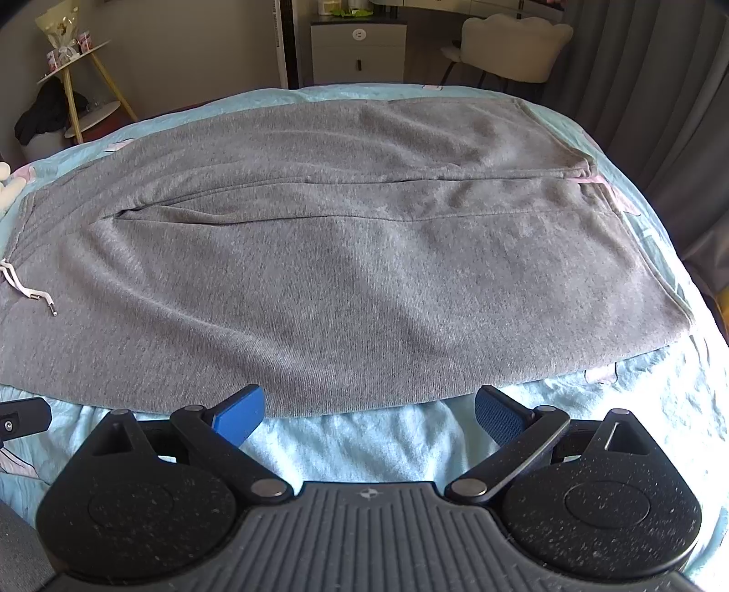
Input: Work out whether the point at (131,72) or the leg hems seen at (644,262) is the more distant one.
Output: point at (131,72)
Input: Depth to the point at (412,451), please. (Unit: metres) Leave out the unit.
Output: 0.225
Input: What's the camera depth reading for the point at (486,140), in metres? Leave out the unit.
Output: 0.425
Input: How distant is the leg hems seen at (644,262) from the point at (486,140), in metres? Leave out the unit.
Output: 0.273
